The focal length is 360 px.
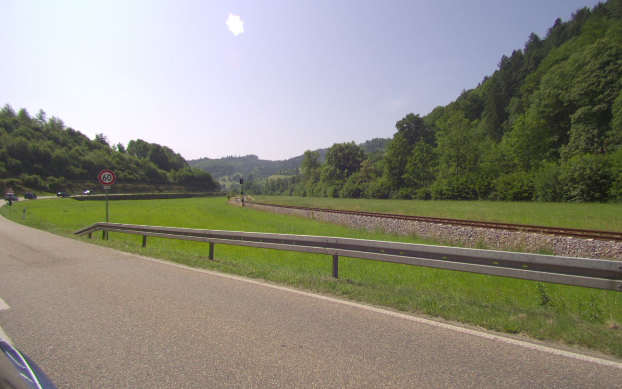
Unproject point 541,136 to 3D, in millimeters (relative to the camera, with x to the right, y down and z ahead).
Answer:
(35436, -8611, 54812)

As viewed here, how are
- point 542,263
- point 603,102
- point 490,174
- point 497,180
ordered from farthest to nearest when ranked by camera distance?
point 603,102
point 490,174
point 497,180
point 542,263

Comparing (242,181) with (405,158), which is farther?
(405,158)

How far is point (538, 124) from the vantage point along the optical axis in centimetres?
5340

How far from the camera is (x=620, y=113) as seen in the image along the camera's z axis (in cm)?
6458

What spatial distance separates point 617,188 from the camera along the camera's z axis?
3975 centimetres

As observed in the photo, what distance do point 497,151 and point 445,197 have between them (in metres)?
17.0

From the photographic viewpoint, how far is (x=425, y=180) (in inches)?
2895

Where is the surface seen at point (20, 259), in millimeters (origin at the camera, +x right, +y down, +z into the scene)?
(-7602, 1647, 9488)

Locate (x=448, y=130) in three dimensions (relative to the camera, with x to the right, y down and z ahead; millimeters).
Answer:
(24131, -10888, 62826)

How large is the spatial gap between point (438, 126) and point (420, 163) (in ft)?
35.4

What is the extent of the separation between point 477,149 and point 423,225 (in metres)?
51.3

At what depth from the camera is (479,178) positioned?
6008cm

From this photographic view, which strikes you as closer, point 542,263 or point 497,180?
point 542,263

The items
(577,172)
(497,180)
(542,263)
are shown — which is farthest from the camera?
(497,180)

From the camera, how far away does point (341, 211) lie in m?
33.2

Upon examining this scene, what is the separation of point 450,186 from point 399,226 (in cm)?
4682

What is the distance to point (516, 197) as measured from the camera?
170 feet

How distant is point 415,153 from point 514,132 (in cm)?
2293

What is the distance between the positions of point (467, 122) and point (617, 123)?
29.6 metres

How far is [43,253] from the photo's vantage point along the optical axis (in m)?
10.6

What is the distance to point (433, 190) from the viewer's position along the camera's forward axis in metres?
66.3
